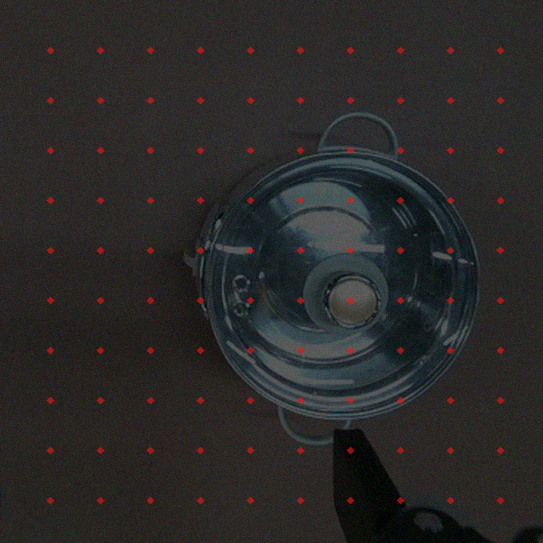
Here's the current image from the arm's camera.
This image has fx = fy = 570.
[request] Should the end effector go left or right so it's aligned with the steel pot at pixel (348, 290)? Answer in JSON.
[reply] {"result": "right"}
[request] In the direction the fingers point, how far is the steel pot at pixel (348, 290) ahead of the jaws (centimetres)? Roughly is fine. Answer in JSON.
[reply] {"result_cm": 28}
